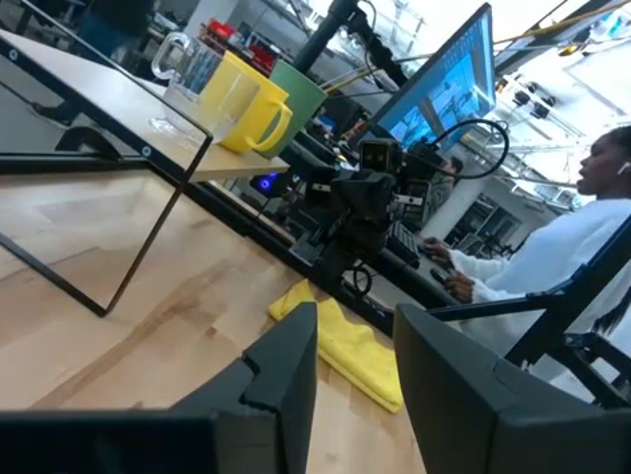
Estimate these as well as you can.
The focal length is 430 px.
> In gripper-forward terms, how far away is the yellow mug from the tips?
~0.420 m.
> Estimate the left/right move needed to align the gripper with the yellow mug.
Left 0.069 m.
> Does pointing the jaws straight at the yellow mug require an upward or a downward shift in the gripper camera image?
Up.
